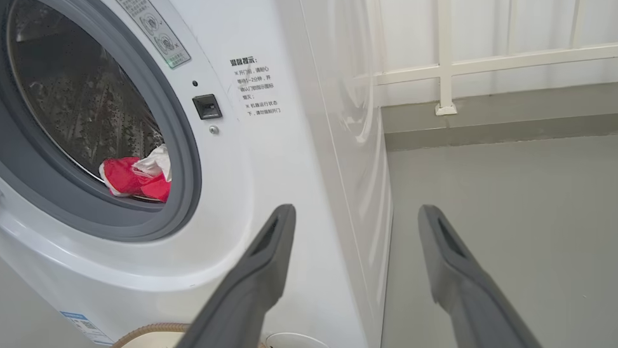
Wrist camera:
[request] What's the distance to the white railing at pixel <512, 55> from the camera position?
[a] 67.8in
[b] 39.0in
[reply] b
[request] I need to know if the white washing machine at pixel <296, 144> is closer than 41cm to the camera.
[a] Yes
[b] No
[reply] a
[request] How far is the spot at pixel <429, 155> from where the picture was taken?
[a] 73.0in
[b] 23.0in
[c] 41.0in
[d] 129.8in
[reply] c
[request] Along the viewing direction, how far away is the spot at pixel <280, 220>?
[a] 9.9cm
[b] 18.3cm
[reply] a
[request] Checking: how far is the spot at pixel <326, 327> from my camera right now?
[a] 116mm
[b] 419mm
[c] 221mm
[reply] b
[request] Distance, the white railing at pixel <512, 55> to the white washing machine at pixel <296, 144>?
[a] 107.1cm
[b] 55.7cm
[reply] a
